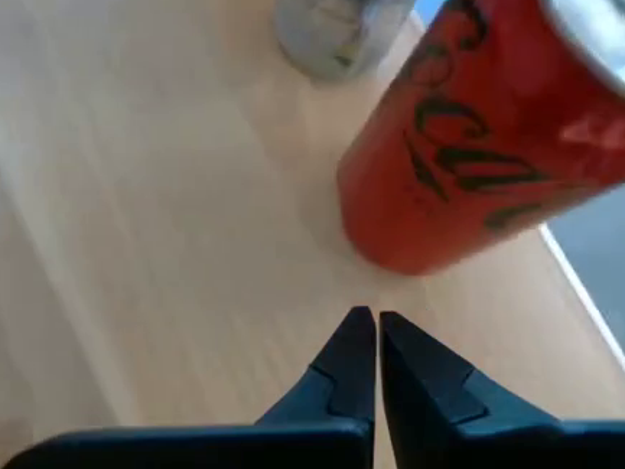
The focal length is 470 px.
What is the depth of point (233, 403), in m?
0.174
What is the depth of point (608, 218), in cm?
144.8
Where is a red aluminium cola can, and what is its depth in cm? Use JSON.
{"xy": [559, 81], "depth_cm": 9.9}
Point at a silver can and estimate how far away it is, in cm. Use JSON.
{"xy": [338, 22], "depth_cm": 17.9}
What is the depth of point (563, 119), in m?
0.104
